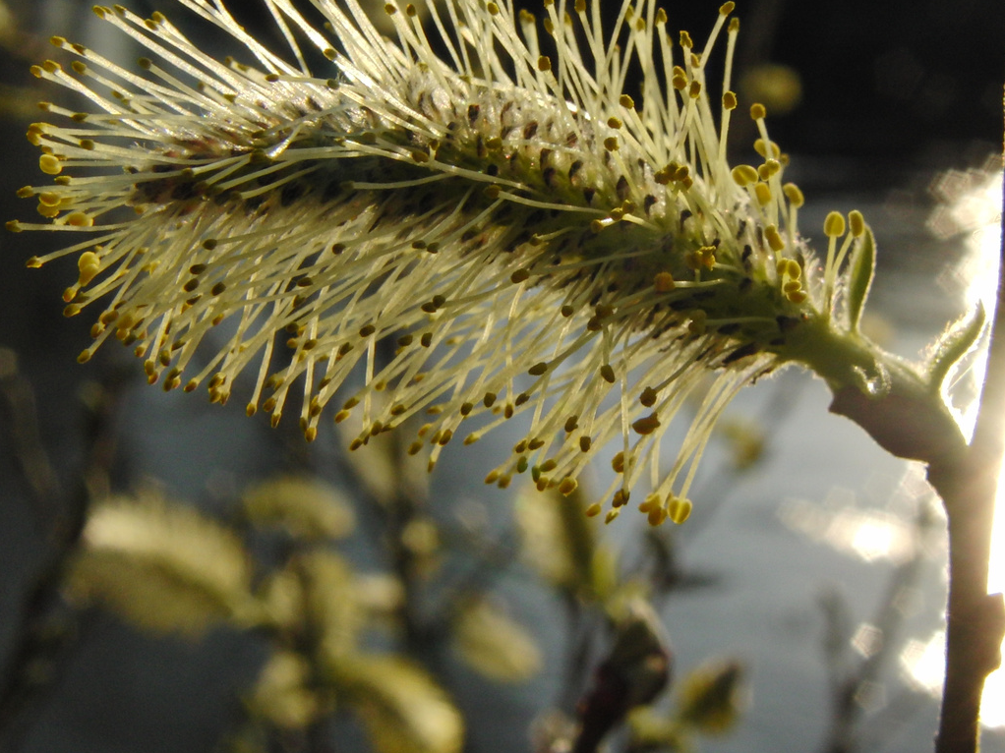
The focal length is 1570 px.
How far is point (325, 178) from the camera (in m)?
0.083
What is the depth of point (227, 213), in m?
0.082
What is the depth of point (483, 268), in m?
0.086
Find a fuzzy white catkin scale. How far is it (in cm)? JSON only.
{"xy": [440, 220], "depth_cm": 8.3}
